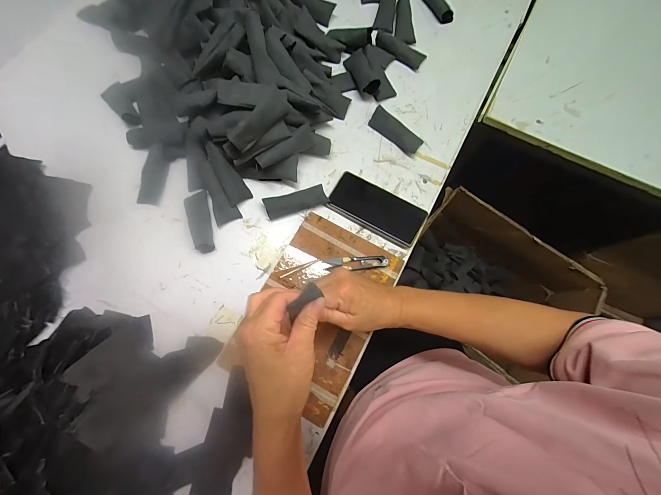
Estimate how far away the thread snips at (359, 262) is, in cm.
45.6
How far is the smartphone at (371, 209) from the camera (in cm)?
48.4
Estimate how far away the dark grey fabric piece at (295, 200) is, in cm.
48.9
